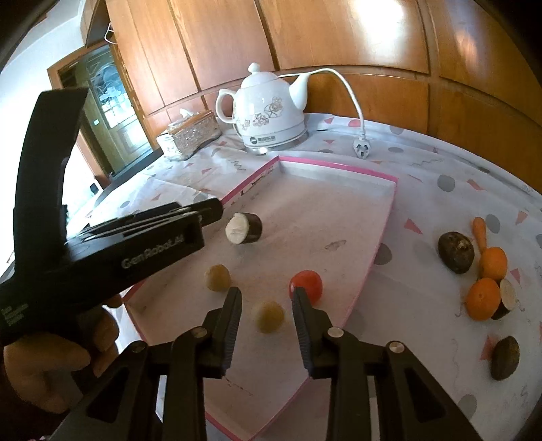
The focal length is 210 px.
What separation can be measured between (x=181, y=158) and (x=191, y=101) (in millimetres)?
389

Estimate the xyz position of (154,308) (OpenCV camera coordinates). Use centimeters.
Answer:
(-12.4, 8.0, 19.9)

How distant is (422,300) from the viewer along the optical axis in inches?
5.59

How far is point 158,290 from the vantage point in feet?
0.702

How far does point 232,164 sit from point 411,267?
34.4cm

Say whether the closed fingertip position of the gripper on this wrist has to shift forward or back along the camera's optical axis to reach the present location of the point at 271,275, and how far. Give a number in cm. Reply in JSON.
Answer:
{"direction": "forward", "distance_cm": 6.9}

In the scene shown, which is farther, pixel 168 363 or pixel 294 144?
pixel 294 144

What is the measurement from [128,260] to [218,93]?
0.755m

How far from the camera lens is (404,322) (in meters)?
0.135

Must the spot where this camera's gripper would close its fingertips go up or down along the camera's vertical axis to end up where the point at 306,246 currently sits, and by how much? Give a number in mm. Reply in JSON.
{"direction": "up", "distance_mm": 26}

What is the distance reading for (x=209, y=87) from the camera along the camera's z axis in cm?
60.3

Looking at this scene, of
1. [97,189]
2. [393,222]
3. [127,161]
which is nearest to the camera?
[393,222]

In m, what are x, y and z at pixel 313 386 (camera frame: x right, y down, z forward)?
(0.035, 0.110, 0.122)

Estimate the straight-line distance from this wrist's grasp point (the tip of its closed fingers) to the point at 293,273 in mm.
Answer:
69

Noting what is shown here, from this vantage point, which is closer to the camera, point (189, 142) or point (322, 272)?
point (322, 272)

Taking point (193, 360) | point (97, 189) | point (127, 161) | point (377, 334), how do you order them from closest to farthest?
1. point (193, 360)
2. point (377, 334)
3. point (97, 189)
4. point (127, 161)

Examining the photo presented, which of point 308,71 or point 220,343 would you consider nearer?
point 220,343

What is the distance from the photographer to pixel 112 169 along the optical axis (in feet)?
9.742

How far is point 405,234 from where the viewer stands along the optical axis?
0.194 m

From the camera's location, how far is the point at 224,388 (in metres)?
0.130

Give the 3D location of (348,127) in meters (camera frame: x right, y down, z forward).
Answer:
(0.180, -0.236, 0.383)

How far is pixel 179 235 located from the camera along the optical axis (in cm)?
9.0

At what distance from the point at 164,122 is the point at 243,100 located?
910 millimetres

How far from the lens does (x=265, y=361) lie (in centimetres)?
14.2

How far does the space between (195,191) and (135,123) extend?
399.9 centimetres

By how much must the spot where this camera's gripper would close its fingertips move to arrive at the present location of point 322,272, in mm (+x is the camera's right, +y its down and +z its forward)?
(52, -3, 57)

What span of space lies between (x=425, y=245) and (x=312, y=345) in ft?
0.623
